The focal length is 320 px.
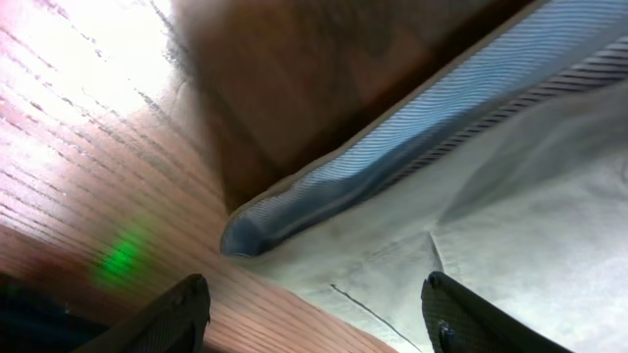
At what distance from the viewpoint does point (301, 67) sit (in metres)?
0.08

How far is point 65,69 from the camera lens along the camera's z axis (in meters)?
0.07

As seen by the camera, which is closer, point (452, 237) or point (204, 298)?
point (204, 298)

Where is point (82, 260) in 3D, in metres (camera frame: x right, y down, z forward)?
(-0.089, 0.032, 0.120)

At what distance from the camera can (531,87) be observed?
0.08 metres

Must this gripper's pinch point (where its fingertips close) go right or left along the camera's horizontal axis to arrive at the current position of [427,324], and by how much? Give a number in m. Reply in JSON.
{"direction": "right", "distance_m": 0.034}

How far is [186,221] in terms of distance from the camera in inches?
4.34

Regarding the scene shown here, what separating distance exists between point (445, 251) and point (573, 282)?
0.08 m

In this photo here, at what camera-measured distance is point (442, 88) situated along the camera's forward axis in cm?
7.6

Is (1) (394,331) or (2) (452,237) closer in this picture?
(2) (452,237)

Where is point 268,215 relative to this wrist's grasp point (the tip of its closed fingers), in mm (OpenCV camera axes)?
(-14, -22, 5)

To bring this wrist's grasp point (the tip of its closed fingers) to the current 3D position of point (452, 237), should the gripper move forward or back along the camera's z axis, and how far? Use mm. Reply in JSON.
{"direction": "forward", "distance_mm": 22}

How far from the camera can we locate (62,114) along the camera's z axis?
0.260ft

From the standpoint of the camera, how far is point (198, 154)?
0.300 ft

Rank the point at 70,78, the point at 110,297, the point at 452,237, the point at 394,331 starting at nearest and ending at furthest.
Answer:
the point at 70,78, the point at 452,237, the point at 110,297, the point at 394,331

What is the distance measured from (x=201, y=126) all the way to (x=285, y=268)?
0.06 m

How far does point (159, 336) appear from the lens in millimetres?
66

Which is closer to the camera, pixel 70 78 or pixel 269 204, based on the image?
pixel 70 78

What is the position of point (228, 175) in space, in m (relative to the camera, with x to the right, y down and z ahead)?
(-0.027, -0.001, 0.098)

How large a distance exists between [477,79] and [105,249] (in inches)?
5.25

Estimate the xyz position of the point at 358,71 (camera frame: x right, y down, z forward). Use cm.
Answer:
(1.0, -2.6, 7.9)

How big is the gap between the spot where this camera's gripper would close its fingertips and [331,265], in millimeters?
21

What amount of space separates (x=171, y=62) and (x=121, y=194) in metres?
0.05

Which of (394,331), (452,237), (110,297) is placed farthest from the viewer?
(394,331)

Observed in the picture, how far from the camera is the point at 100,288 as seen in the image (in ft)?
0.44

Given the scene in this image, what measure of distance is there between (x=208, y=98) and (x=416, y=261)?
0.10 m

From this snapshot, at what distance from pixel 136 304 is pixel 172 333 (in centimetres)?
9.2
